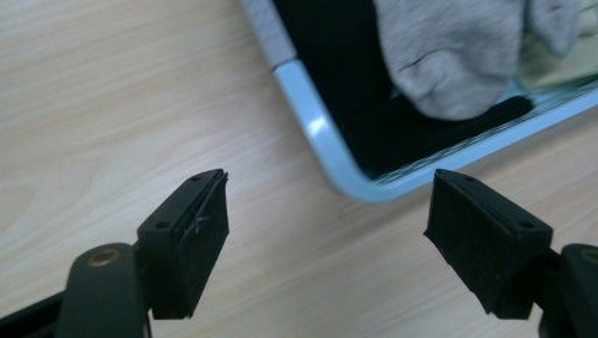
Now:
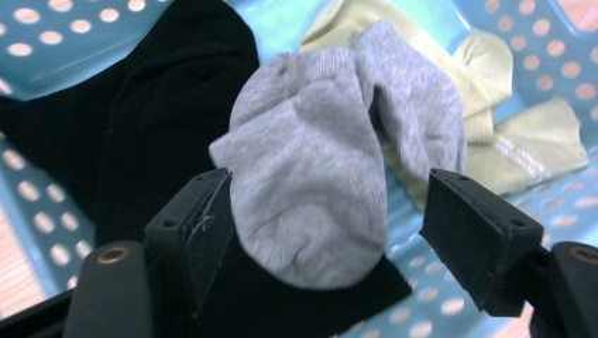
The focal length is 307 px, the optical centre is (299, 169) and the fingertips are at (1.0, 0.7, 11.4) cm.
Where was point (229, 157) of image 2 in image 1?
[390, 7]
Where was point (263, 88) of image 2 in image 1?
out of view
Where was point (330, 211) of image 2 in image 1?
[464, 57]
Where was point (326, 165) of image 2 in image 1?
[473, 9]
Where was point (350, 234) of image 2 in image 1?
[479, 75]
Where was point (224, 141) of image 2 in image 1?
out of view
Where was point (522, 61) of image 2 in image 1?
out of view
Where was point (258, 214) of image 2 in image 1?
[408, 53]
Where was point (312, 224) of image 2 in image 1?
[451, 61]
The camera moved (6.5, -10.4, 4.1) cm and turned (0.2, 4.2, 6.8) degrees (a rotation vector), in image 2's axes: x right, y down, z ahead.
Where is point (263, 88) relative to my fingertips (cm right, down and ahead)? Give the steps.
Same point in image 1: out of view, so can't triangulate
Depth by eye ≈ 15.9 cm
Right of the camera = (x − centre x) × depth / focal length = (263 − 299) × 15.9 / 307 = -1.9 cm
Down from the camera = (y − centre y) × depth / focal length = (88 − 169) × 15.9 / 307 = -4.2 cm
Offset = (right, down, depth) − fingertips = (-1.9, -4.2, 15.9) − (1.0, 0.7, 11.4) = (-2.9, -4.9, 4.5) cm
Would the fingertips close on that exact spot? no
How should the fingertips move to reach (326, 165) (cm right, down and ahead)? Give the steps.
Same point in image 1: (473, 9)
Lens distortion: small
Corrected for the turn = (473, 9) rotated by (-0.2, -4.2, -6.8) degrees = (425, -1)
Shift in y = -1 − 165 = -166 px
Pixels from centre = -1 − 169 = -170 px
Depth = (focal length × move down − pixels from centre × move ahead) / shift = (307 × (-10.4) − (-170) × 4.1) / (-166) = (-3192.8 − (-697)) / (-166) = -2495.8 / (-166) = 15.0 cm
Right of the camera = (x − centre x) × depth / focal length = (326 − 299) × 15.0 / 307 = 1.3 cm
Down from the camera = (y − centre y) × depth / focal length = (165 − 169) × 15.0 / 307 = -0.2 cm
Offset = (right, down, depth) − fingertips = (1.3, -0.2, 15.0) − (1.0, 0.7, 11.4) = (0.3, -0.9, 3.6) cm
Would the fingertips close on that exact spot? no
